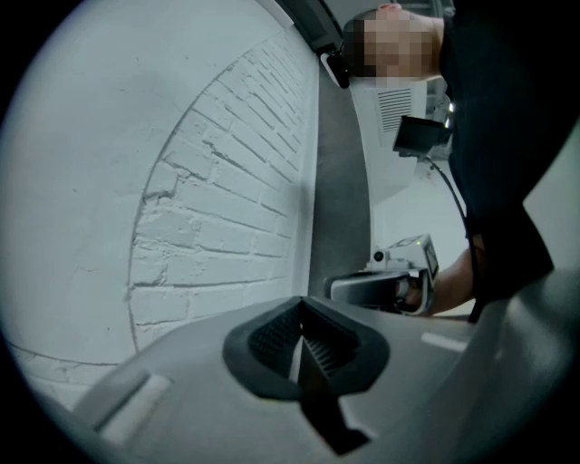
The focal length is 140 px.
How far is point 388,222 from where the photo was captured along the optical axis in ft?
8.382

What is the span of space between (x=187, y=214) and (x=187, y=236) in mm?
37

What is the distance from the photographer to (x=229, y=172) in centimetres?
25.8

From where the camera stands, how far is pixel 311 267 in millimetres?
446

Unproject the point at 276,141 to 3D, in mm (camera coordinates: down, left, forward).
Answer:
(-275, 48, 379)

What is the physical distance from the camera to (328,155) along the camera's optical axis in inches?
19.66

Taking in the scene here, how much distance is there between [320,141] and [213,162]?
49.2cm

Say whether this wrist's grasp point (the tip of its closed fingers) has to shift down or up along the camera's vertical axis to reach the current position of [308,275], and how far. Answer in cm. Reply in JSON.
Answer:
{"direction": "down", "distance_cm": 9.9}

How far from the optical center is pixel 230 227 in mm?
263

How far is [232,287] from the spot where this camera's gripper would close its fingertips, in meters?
0.210

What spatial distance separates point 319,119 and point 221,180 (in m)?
0.634

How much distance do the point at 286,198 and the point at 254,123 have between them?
232mm

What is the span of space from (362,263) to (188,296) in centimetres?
41.4

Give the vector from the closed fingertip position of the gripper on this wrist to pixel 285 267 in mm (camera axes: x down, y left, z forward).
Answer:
(60, 27, 294)

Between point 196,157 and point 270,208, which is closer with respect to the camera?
point 196,157

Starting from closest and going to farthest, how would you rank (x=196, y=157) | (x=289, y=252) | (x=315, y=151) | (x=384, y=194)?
(x=196, y=157)
(x=289, y=252)
(x=315, y=151)
(x=384, y=194)

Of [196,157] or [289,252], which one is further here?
[289,252]

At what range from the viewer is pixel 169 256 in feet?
0.539

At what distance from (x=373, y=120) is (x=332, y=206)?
1.603 metres

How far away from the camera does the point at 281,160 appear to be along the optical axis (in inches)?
15.58

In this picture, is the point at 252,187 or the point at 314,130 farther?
the point at 314,130

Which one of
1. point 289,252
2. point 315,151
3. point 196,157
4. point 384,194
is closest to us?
point 196,157

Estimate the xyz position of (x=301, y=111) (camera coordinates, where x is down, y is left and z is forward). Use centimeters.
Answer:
(-53.2, -4.0, 49.9)

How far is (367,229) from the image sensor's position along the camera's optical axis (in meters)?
0.372

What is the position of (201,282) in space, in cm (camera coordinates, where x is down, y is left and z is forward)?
(9.1, 16.0, 20.7)

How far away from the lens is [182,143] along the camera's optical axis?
0.172m

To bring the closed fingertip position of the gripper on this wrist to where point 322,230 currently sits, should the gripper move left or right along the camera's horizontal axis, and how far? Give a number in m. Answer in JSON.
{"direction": "right", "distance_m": 0.092}
